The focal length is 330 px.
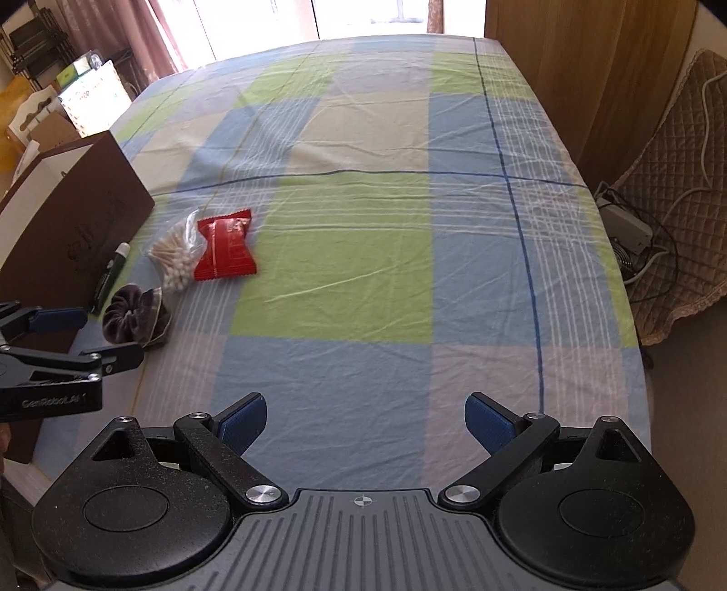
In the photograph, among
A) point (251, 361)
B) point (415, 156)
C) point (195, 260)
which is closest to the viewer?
point (251, 361)

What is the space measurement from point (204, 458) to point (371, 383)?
0.504ft

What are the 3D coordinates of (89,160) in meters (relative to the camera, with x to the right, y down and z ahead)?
(-0.267, -0.151, 0.226)

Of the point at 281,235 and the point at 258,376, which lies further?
the point at 281,235

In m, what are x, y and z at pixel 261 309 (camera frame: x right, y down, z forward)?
(-0.076, -0.004, 0.250)

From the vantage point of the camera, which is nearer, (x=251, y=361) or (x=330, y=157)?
(x=251, y=361)

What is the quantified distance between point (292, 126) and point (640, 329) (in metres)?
0.714

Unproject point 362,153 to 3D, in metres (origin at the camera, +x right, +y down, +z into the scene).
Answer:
(0.000, -0.165, 0.322)

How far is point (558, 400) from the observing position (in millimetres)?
191

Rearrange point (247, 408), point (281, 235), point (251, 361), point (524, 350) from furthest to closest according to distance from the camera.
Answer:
point (281, 235) → point (251, 361) → point (524, 350) → point (247, 408)

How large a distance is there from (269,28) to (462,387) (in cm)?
197.8

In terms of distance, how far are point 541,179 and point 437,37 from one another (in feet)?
1.479

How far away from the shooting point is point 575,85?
0.512 metres

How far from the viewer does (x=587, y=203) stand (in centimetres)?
26.3

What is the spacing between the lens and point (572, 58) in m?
0.457

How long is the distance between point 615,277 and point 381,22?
1.793m

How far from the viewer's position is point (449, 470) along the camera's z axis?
0.600 ft

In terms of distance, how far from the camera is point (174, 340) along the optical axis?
24.7 centimetres

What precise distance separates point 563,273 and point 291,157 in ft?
0.950

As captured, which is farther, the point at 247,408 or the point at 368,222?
the point at 368,222

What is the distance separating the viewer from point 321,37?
1290mm

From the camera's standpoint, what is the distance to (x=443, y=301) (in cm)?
23.5

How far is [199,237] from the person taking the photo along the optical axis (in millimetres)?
272
